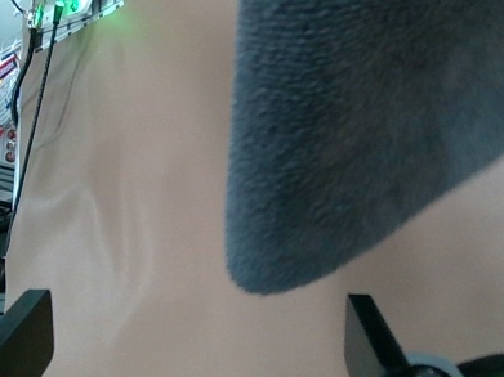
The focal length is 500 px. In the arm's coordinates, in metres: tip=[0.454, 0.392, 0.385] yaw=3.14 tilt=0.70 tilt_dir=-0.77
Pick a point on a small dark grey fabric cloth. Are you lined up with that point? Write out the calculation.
Small dark grey fabric cloth: at (409, 43)
Spot straight below the gripper: (433, 299)
Error right in the picture ≈ 0.084 m (measured in the arm's xy plane; from this camera angle, the point appears left of the landing spot)
Error up in the picture ≈ 0.050 m
Picture right, in the arm's axes = (cos(yaw), sin(yaw)) = (cos(3.14), sin(3.14)) = (-1.000, 0.002)
Picture up, in the arm's axes = (-sin(yaw), cos(yaw)) = (-0.002, -1.000)
Move = error right · picture right + error up · picture up = 0.084 · (-1.000, 0.002) + 0.050 · (-0.002, -1.000) = (-0.084, -0.050) m
New position = tip + move = (0.454, 0.392) + (-0.084, -0.050) = (0.370, 0.342) m
Length of the move = √((-0.084)² + (-0.050)²) = 0.098 m
Lined up (within 0.02 m)? 0.098 ≥ 0.02, so no
